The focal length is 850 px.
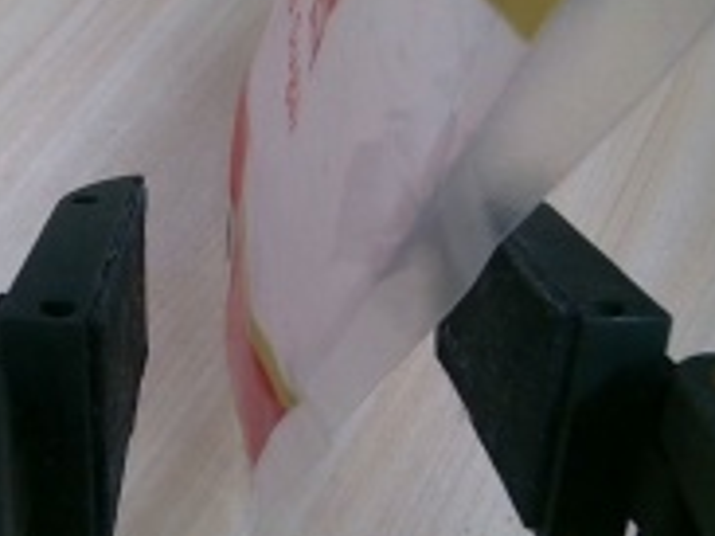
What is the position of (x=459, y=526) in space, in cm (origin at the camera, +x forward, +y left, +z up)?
(17.8, -2.0, -5.3)

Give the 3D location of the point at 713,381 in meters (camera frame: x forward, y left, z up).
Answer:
(0.079, -0.031, -0.010)

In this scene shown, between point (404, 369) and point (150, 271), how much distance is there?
0.061 metres

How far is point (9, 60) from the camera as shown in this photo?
0.204 m

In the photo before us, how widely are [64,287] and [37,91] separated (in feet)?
0.452

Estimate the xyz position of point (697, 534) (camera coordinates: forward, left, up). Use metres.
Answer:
(0.076, -0.028, -0.022)

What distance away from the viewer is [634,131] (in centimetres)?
24.3

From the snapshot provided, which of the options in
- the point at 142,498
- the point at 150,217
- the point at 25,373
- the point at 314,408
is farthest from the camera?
the point at 150,217

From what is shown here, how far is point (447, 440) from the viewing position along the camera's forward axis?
187mm

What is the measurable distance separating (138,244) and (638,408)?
0.200 feet

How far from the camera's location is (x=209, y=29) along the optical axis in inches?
8.82

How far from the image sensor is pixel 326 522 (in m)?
0.171

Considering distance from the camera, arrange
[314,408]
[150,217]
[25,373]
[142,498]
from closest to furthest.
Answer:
[25,373] < [314,408] < [142,498] < [150,217]

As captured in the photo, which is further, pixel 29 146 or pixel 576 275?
pixel 29 146

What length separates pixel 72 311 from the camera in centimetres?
7.9

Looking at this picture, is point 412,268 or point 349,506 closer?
point 412,268

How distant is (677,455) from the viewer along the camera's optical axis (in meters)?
0.077

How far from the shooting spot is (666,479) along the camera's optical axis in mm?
81

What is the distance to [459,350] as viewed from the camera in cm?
11.1

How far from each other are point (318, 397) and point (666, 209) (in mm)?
145

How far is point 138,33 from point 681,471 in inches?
7.22

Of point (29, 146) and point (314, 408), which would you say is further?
point (29, 146)
